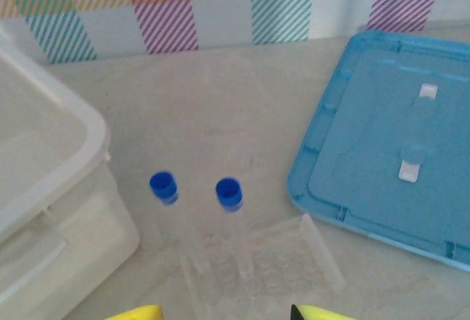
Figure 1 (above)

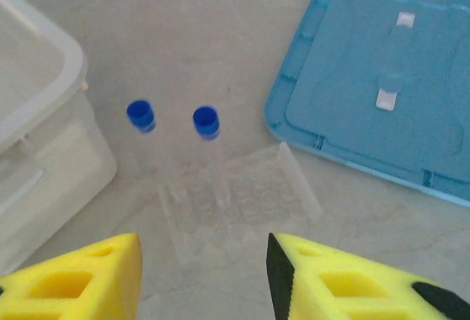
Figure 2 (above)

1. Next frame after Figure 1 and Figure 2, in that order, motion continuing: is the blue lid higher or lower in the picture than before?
higher
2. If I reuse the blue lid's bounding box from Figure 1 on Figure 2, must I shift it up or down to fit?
up
